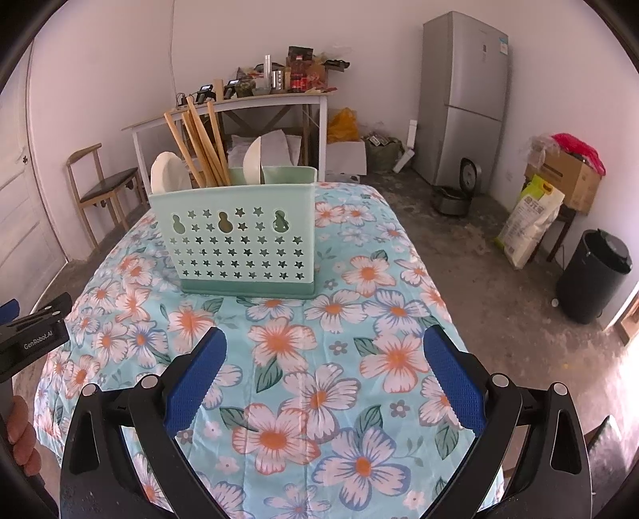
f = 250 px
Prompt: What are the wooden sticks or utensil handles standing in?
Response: They are standing in the pale green basket with star-shaped holes.

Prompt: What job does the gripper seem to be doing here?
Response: Apparently handling utensils at a holder.

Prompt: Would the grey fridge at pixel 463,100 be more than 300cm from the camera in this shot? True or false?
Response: False.

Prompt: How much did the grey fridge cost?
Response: Can't tell from the photo.

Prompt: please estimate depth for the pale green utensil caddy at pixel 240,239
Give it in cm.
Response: 24.4

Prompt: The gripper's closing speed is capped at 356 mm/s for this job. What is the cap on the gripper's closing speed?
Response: 356 mm/s

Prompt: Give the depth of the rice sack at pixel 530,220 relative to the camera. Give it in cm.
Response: 99.1

